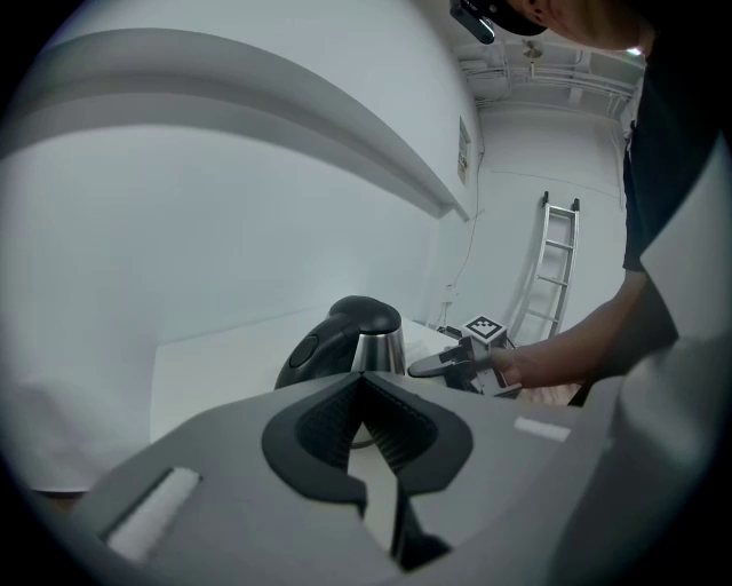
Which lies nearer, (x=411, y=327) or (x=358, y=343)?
(x=358, y=343)

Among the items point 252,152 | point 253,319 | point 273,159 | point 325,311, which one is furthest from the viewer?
point 325,311

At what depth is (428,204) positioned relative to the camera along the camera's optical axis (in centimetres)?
105.8

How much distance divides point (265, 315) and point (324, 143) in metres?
0.595

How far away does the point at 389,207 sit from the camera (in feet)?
2.581

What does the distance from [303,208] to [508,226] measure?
6.366ft

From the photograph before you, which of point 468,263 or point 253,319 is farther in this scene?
point 468,263

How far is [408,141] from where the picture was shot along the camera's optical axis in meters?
0.517

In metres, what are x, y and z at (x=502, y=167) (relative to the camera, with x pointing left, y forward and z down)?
(-1.464, 1.306, -1.331)

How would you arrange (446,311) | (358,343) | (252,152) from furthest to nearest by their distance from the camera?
(446,311), (252,152), (358,343)

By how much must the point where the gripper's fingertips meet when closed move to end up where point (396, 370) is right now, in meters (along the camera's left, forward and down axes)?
(-0.027, 0.072, 0.034)

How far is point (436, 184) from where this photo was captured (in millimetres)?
881

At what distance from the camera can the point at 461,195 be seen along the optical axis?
1.137 m

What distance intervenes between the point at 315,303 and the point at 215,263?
37.6 centimetres

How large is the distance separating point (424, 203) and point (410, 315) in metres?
0.880

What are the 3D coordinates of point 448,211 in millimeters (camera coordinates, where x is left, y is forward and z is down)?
(-673, 1237, -655)

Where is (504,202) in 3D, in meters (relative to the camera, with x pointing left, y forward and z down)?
(-1.446, 1.378, -0.937)

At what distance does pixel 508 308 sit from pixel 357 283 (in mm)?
1749

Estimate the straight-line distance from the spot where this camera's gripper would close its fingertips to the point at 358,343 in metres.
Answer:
0.059

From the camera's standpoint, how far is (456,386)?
0.820 ft

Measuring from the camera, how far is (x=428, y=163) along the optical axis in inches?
25.92

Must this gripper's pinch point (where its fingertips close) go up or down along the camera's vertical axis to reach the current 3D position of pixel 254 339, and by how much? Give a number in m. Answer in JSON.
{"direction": "down", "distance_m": 0.080}

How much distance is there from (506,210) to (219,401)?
2.330 meters

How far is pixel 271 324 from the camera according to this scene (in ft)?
1.706

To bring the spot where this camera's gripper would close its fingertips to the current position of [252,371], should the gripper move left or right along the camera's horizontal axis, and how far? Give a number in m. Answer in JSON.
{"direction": "left", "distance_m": 0.262}

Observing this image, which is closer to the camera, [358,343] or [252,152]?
[358,343]

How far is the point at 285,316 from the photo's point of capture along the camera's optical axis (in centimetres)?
58.2
